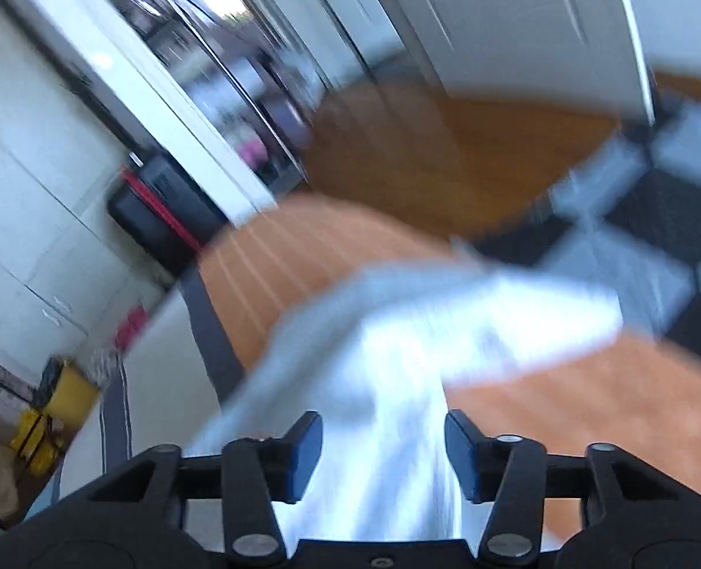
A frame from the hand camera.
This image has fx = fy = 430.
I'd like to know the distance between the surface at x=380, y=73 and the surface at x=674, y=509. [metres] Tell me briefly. About 2.31m.
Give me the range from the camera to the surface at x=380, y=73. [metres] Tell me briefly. Roughly 2.05m.
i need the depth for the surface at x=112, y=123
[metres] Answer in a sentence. It's roughly 1.44m from the lens.
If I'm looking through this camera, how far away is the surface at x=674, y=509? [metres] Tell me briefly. 0.05m, roughly.
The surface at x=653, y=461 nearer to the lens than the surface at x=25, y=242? yep
